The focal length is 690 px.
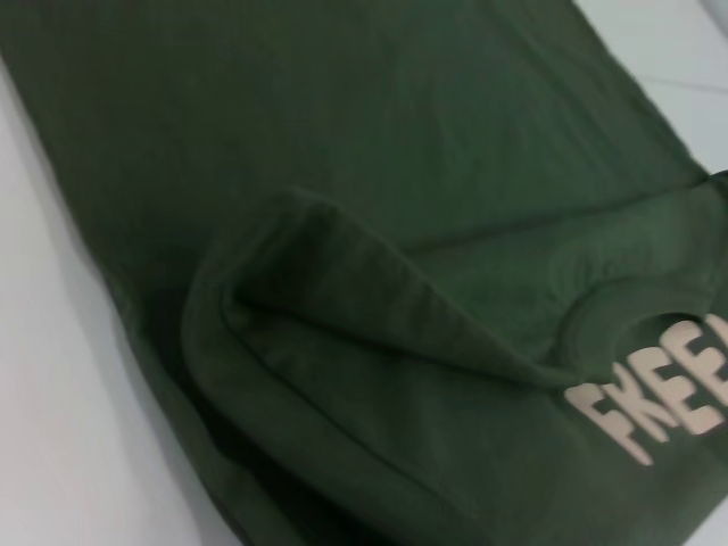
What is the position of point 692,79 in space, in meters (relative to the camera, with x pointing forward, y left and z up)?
(0.702, -0.336, 0.199)

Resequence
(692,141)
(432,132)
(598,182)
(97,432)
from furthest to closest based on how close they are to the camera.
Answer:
(692,141) → (598,182) → (432,132) → (97,432)

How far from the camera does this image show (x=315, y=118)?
0.36 meters

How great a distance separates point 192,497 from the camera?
0.758 feet

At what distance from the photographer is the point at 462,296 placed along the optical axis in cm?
34.6

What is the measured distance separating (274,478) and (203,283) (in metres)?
0.08

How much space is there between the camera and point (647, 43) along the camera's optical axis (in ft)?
2.25

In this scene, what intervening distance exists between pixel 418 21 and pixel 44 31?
251 mm

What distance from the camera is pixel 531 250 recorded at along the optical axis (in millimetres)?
391

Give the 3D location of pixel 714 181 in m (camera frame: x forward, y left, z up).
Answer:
(0.550, -0.281, 0.075)

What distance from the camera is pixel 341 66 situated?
1.292 feet

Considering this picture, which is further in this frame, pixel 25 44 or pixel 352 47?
pixel 352 47

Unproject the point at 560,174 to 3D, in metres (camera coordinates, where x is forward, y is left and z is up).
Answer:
(0.459, -0.134, 0.068)

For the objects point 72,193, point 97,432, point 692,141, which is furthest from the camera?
point 692,141

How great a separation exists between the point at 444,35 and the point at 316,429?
12.42 inches

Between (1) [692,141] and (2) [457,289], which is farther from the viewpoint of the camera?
(1) [692,141]

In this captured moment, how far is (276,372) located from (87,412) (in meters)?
0.07

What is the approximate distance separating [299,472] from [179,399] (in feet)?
0.17

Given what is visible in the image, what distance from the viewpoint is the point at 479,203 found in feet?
1.30

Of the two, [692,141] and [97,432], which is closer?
[97,432]

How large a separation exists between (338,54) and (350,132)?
0.06 meters

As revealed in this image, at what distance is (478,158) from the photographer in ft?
1.38

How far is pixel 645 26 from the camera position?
706 mm
